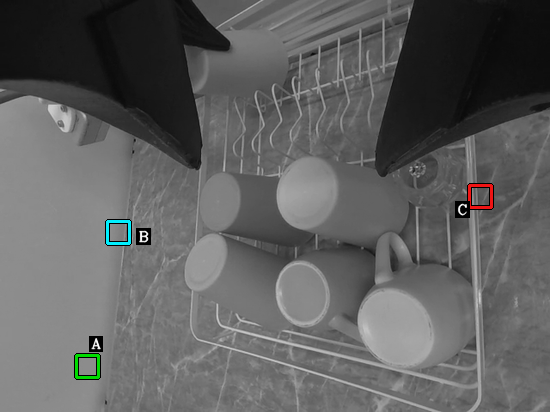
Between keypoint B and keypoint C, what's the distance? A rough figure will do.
About 80 centimetres.
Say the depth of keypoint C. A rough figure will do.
32 centimetres or so.
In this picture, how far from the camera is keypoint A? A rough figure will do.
Keypoint A sits about 78 centimetres away.
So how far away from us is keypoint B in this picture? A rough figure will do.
I'd say 84 centimetres.
